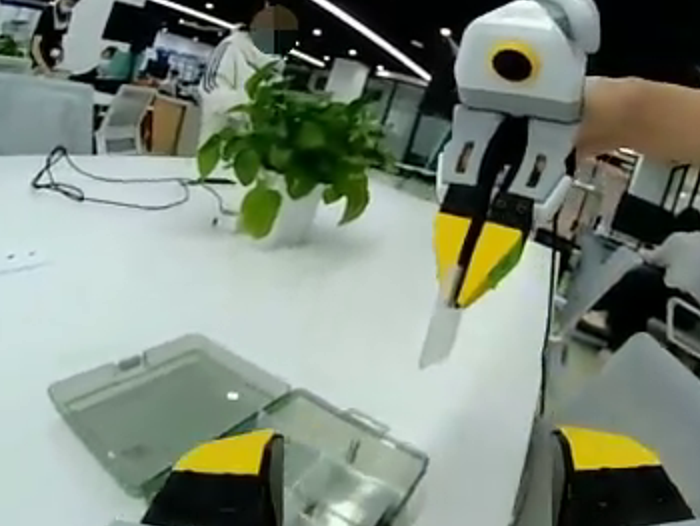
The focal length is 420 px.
Taking the point at (479,29) as the reference, the box at (123,405) is farther away by 0.065 m.
The distance from the point at (587,21) to the box at (123,405) is 0.390 m.
Straight-line distance, the point at (201,257) to the point at (189,307): 0.158 m.
From the viewpoint of this photo, the point at (201,257) is 0.613 m away.
